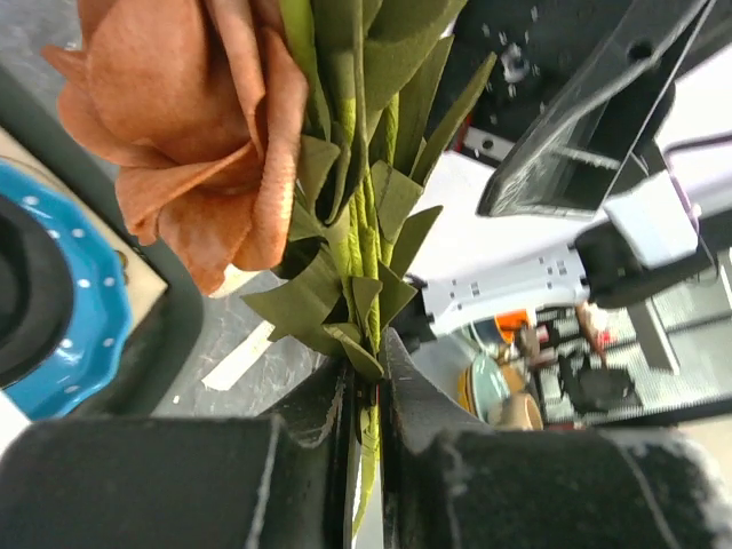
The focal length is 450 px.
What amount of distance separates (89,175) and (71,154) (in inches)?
0.77

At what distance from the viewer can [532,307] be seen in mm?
545

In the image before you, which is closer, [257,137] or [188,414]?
[257,137]

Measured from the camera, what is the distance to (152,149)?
0.324 ft

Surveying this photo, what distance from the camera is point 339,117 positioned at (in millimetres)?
92

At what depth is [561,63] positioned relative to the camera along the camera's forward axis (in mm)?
198

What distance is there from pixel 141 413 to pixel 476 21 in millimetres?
338

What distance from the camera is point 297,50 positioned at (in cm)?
8.4

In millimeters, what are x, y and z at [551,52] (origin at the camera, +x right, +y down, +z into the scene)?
(80, -101, 199)

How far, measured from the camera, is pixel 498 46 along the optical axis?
210mm

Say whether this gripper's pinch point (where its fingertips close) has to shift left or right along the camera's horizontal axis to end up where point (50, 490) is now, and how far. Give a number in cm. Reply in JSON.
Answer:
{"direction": "left", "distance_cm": 2.0}

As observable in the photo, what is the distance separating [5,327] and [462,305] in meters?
0.44

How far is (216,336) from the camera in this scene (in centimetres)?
47.7

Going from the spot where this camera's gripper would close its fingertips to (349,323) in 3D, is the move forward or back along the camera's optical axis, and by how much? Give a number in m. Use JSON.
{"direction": "back", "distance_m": 0.030}

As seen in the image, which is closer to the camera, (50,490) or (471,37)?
(50,490)

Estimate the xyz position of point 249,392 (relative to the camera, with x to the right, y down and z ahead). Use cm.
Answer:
(-13.4, 12.7, 48.8)

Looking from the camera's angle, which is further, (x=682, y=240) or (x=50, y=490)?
(x=682, y=240)

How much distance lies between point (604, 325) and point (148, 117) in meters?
3.56

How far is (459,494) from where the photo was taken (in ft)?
0.10

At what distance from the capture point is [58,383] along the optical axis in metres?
0.29

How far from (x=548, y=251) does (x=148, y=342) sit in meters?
0.45

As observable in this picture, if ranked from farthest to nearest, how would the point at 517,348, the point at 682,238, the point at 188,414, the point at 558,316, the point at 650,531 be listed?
the point at 558,316 → the point at 517,348 → the point at 682,238 → the point at 188,414 → the point at 650,531

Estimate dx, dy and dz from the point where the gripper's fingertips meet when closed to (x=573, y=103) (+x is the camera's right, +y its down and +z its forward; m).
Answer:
(0.070, -0.077, 0.002)

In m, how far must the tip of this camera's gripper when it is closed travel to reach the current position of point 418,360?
0.69

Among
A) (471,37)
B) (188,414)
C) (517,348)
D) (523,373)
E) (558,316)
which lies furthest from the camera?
(558,316)

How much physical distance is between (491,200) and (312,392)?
0.09 meters

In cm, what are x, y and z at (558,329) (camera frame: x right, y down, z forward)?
(174.1, 50.1, 417.2)
